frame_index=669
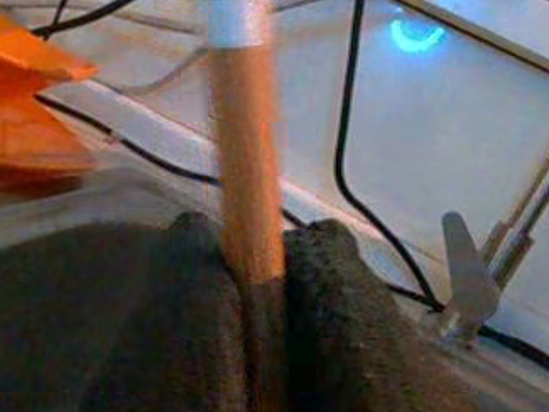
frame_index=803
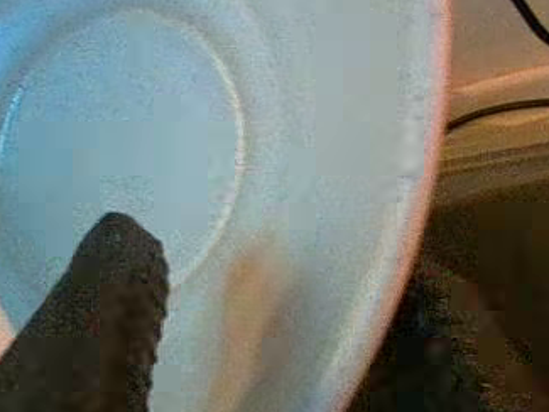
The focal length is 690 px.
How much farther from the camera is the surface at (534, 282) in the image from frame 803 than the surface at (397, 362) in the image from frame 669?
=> 0.371 m.
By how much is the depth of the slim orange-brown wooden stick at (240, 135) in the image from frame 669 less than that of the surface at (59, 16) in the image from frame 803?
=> 0.080 m.
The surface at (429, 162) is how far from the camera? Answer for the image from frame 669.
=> Approximately 0.527 m.
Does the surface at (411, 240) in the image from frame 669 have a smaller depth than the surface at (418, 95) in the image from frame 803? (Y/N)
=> N.
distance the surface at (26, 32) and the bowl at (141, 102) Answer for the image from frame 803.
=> Approximately 0.041 m.
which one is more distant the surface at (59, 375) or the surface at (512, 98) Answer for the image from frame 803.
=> The surface at (512, 98).
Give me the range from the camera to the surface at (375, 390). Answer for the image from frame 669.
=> Approximately 0.065 m.
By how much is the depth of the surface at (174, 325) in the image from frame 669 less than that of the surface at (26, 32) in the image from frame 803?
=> 0.096 m.
